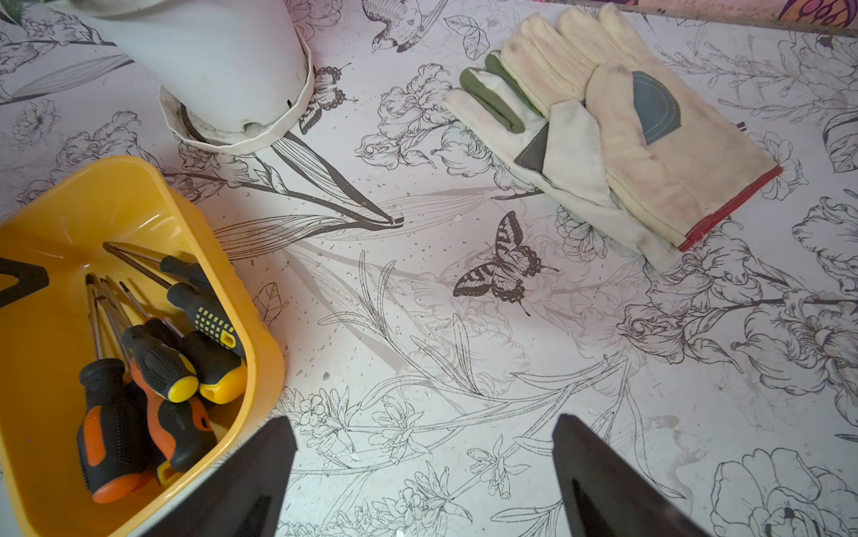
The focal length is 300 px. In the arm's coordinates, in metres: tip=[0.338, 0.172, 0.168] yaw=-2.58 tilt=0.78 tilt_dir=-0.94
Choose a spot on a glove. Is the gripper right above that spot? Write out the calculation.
Glove: pixel (603, 126)
Spot straight below the gripper: (435, 396)
Offset right in the image ≈ 0.152 m
Offset up in the image ≈ 0.213 m
Image right, in the arm's axes = (cos(yaw), sin(yaw)) = (cos(-2.58), sin(-2.58)) = (-0.846, -0.533)
Image up, in the arm's axes = (-sin(yaw), cos(yaw)) = (0.533, -0.846)
Move = offset right · image right + offset up · image up = 0.152 · (-0.846, -0.533) + 0.213 · (0.533, -0.846) = (-0.015, -0.261) m
New position = tip + move = (0.338, 0.172) + (-0.015, -0.261) = (0.323, -0.089) m
Distance to move = √((-0.015)² + (-0.261)²) = 0.261 m
Lined up (within 0.02 m)? 0.261 ≥ 0.02, so no
